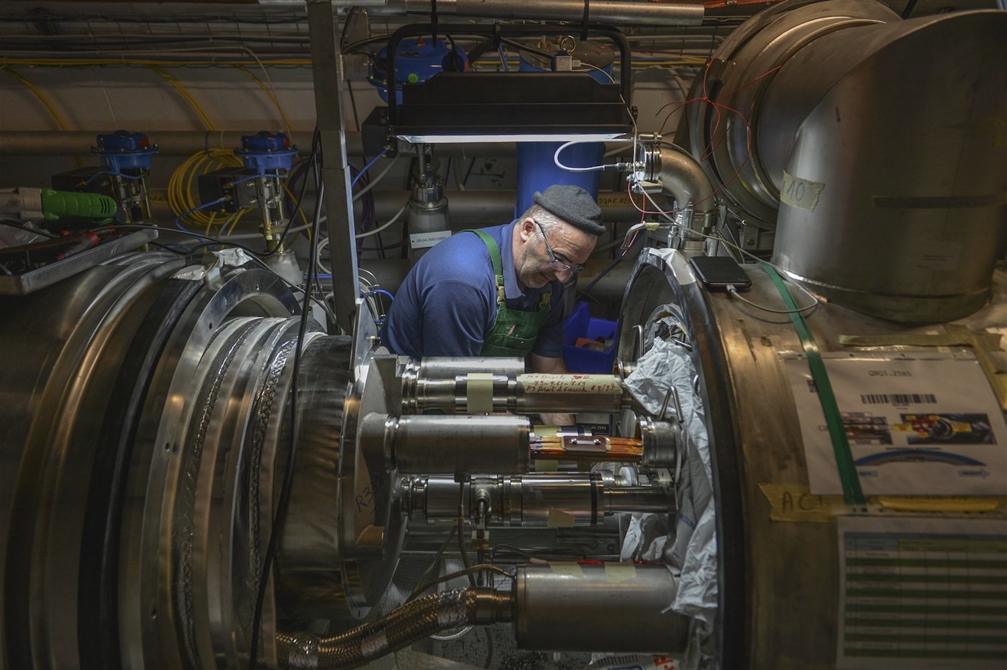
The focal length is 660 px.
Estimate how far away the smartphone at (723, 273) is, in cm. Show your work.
Opposite edges: (689, 260), (751, 284)
Real size across the line of sight ≈ 10.3 cm
Size in pixels = √((751 − 689)² + (284 − 260)²) = 66 px
Depth = focal length × real size ÷ size in pixels = 660 × 10.3 ÷ 66 = 103.0 cm
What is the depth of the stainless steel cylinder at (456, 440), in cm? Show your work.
Opposite edges: (360, 442), (529, 445)
Real size across the line of sight ≈ 25.7 cm
Size in pixels = √((529 − 360)² + (445 − 442)²) = 169 px
Depth = focal length × real size ÷ size in pixels = 660 × 25.7 ÷ 169 = 100.4 cm
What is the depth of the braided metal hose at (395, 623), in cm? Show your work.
Opposite edges: (278, 662), (514, 600)
Real size across the line of sight ≈ 35.5 cm
Size in pixels = √((514 − 278)² + (662 − 600)²) = 244 px
Depth = focal length × real size ÷ size in pixels = 660 × 35.5 ÷ 244 = 96.0 cm
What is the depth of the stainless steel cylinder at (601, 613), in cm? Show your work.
Opposite edges: (513, 620), (688, 620)
Real size across the line of sight ≈ 24.7 cm
Size in pixels = 688 − 513 = 175 px
Depth = focal length × real size ÷ size in pixels = 660 × 24.7 ÷ 175 = 93.2 cm
